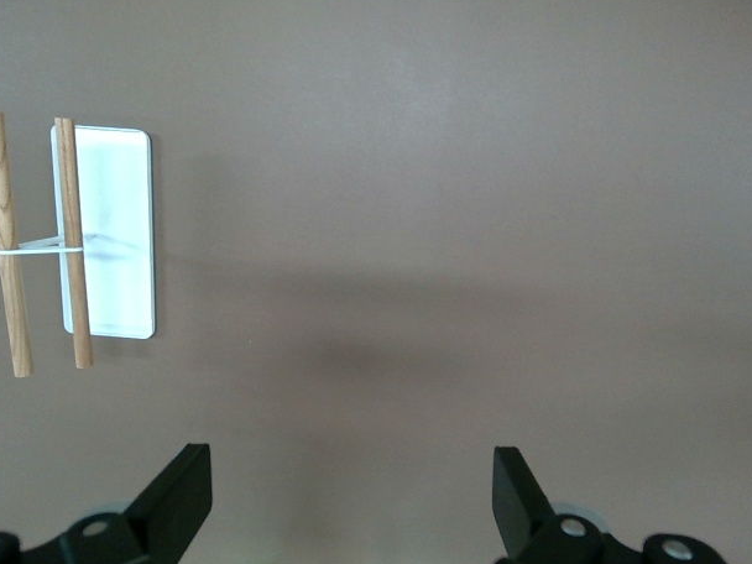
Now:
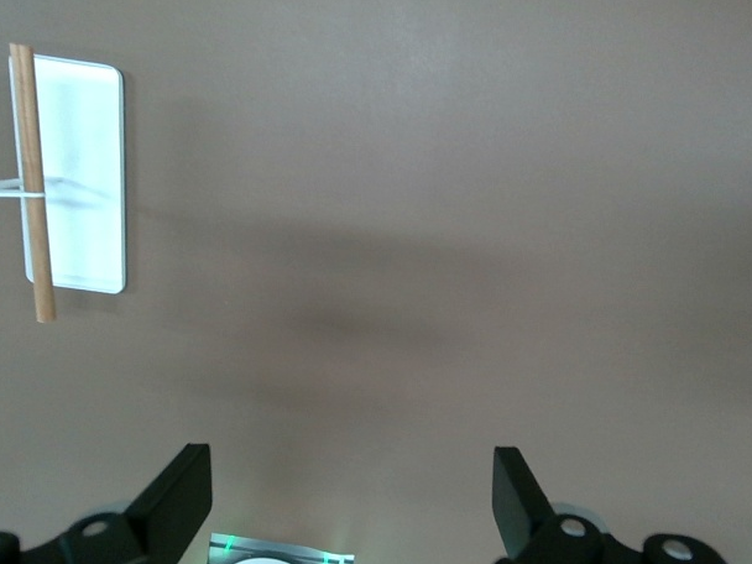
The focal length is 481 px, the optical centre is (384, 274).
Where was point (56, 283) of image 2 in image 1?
[92, 332]
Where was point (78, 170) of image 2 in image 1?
[110, 225]
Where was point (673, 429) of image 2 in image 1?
[703, 449]
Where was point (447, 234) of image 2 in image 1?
[457, 264]
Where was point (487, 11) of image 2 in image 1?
[480, 56]
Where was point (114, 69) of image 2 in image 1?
[143, 133]
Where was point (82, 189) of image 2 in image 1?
[114, 243]
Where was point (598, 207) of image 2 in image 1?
[602, 229]
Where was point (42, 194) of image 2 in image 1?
[81, 249]
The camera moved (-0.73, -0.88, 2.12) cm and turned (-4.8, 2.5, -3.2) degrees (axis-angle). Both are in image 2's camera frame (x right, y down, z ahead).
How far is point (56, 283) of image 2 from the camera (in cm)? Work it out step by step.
In image 1: (92, 332)
Lens distortion: small
Corrected for the turn = (92, 332) rotated by (4.8, -2.5, 3.2) degrees = (62, 275)
Parallax in y = 275 - 283 = -8 px, too small to triangulate
Estimated depth ~ 53.2 cm
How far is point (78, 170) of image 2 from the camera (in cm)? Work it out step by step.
In image 1: (110, 225)
Lens distortion: small
Corrected for the turn = (110, 225) rotated by (4.8, -2.5, 3.2) degrees = (82, 165)
Parallax in y = 165 - 170 = -5 px, too small to triangulate
Estimated depth ~ 49.5 cm
